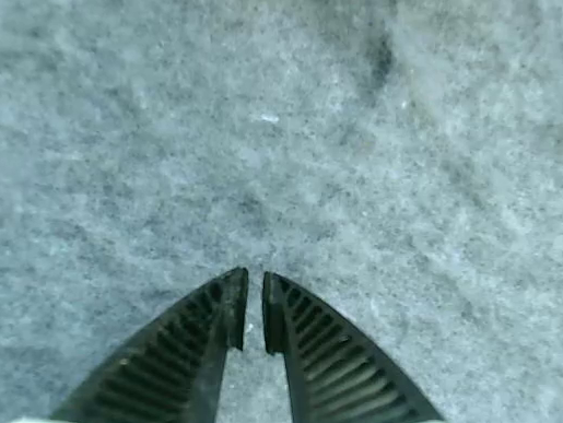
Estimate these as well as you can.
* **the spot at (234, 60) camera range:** 5.4in.
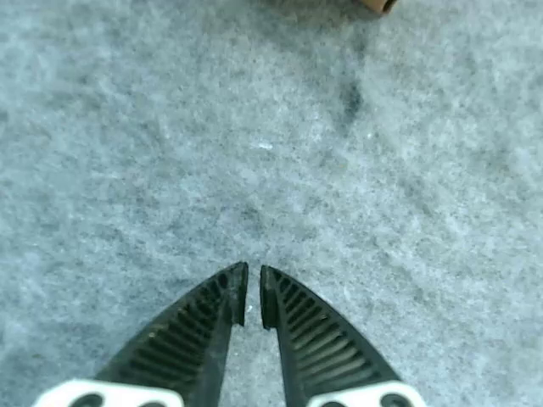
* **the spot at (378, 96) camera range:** 5.7in.
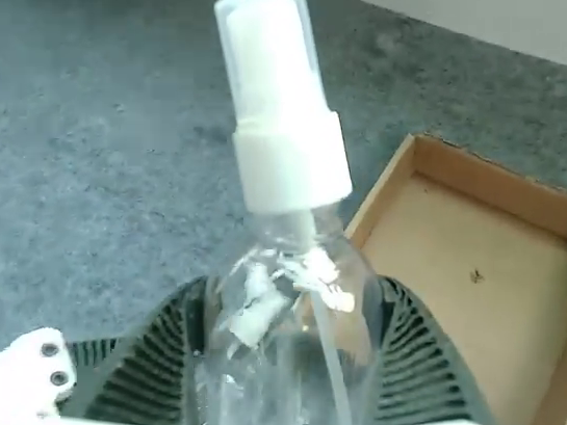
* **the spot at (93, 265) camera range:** 13.7in.
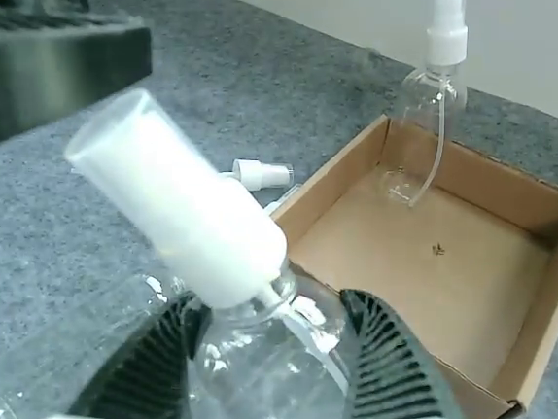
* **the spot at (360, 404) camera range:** 3.2in.
